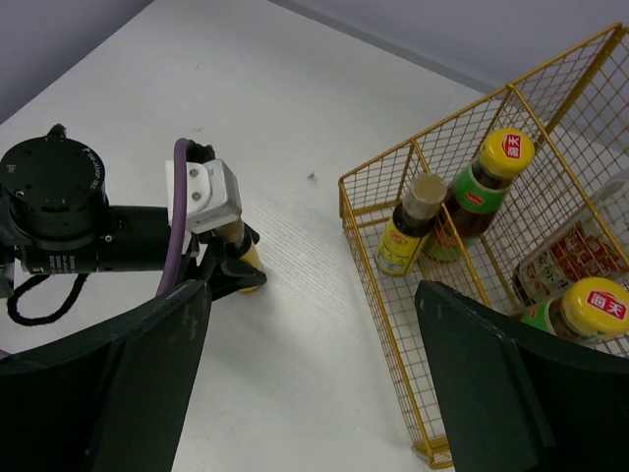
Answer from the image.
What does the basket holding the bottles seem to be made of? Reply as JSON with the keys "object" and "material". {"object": "basket", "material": "metal"}
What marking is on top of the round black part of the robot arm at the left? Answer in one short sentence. It has small pale lettering printed near the edge.
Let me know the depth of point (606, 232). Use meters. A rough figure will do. Point (606, 232) sits about 0.25 m away.
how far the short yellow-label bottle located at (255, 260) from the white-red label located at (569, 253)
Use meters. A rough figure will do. They're about 0.28 m apart.
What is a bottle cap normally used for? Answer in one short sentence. It closes a bottle so the contents don't spill or spoil.
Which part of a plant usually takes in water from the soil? The roots
